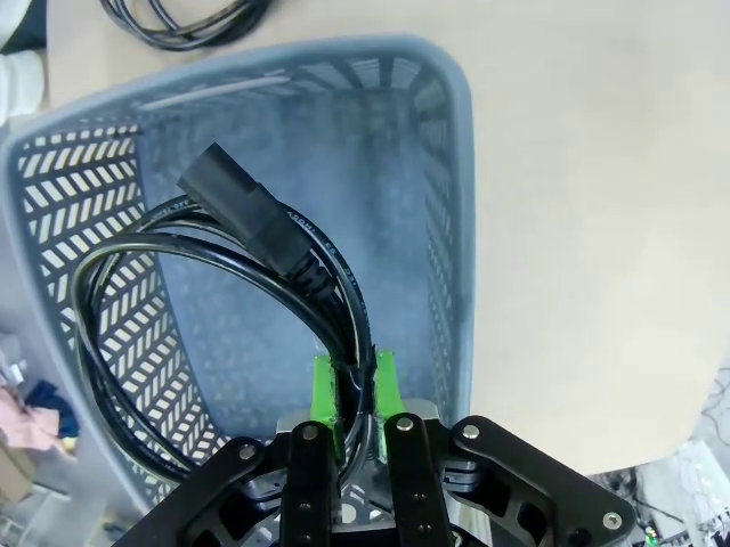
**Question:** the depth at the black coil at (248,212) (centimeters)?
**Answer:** 11

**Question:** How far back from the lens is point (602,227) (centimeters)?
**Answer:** 26

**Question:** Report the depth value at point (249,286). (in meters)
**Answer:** 0.30

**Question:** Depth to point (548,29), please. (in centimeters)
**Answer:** 21

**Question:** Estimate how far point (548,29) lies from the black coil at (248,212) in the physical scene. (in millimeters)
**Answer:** 229

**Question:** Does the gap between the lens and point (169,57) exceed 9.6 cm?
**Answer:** Yes

